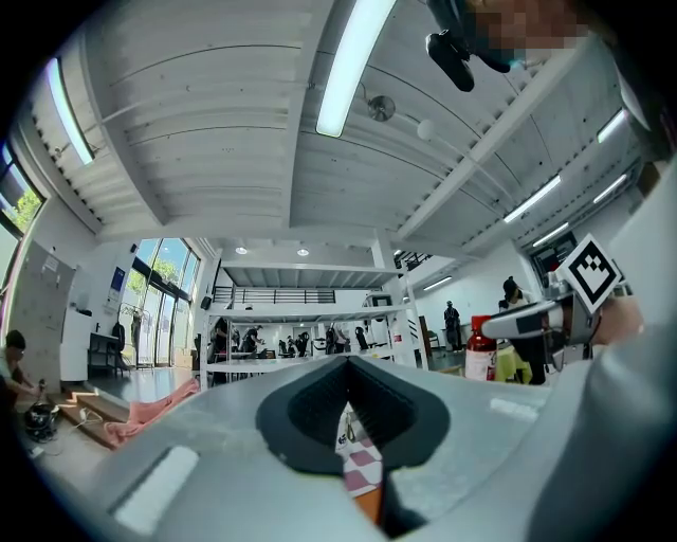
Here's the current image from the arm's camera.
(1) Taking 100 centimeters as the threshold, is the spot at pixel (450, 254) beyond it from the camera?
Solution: Yes.
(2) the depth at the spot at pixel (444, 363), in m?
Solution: About 2.979 meters.
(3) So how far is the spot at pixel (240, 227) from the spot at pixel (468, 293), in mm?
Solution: About 5483 millimeters.
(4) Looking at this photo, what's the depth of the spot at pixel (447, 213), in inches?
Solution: About 87.7 inches.
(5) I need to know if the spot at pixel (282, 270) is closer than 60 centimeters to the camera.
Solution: No.
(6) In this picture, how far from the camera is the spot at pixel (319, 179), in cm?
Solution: About 162.5 centimeters.
